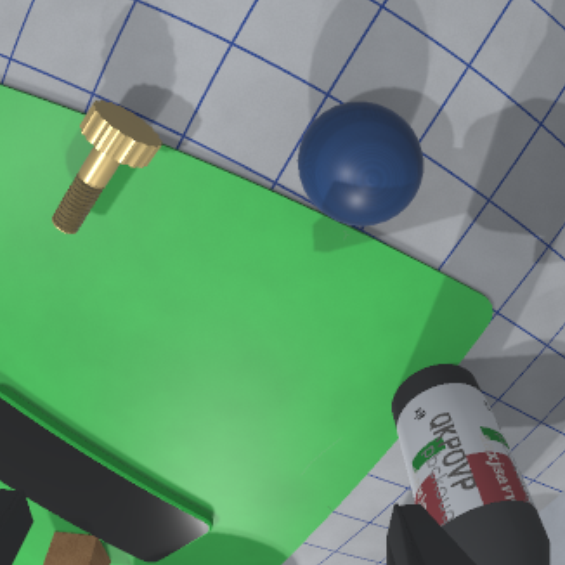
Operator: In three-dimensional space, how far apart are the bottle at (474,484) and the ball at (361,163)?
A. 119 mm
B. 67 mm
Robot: A. 119 mm
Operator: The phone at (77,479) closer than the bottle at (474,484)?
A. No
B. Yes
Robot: A. No
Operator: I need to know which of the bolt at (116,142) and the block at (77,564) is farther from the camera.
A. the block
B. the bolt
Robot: A. the block
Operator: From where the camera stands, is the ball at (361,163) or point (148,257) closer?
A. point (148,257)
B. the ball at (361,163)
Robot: B. the ball at (361,163)
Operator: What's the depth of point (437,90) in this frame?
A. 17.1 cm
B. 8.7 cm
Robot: A. 17.1 cm
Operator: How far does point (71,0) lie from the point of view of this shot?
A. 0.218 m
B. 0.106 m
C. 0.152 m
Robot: C. 0.152 m
